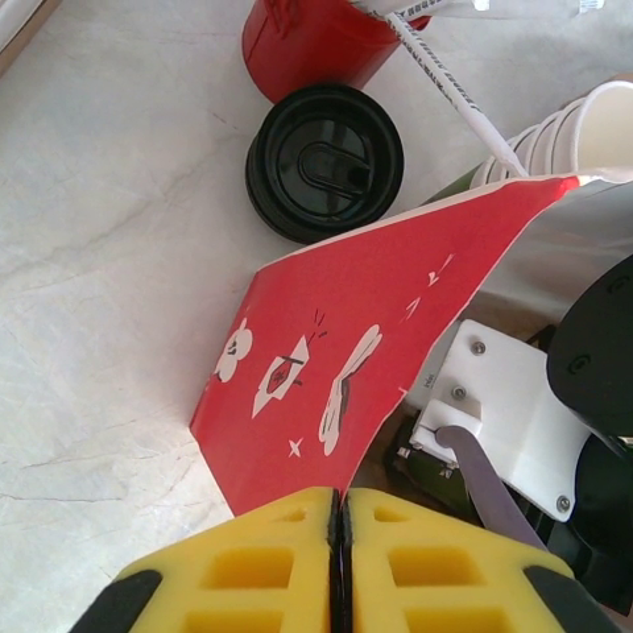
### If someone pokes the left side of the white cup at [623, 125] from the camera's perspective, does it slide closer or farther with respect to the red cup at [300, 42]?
farther

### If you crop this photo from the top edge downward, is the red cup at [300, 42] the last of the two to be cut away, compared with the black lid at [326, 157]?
no

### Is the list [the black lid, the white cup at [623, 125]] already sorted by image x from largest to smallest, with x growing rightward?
no

